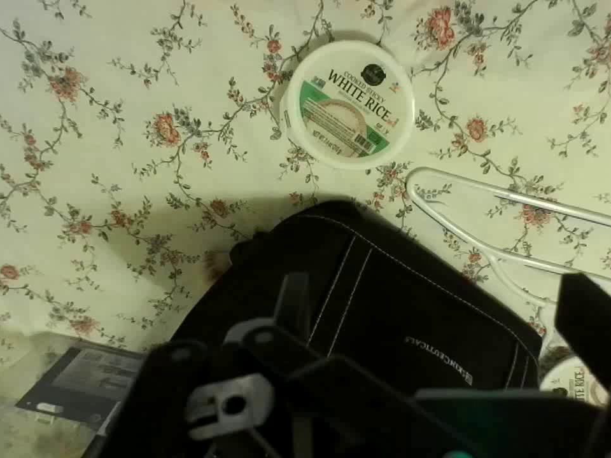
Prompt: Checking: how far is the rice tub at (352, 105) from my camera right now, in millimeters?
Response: Roughly 495 mm.

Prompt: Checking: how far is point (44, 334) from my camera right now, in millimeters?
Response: Roughly 747 mm.

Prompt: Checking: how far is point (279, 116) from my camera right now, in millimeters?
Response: Roughly 533 mm.

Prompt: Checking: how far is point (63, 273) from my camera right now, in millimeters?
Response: Roughly 689 mm.

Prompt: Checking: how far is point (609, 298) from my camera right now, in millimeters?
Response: Roughly 128 mm.

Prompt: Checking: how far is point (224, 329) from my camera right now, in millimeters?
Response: Roughly 445 mm.

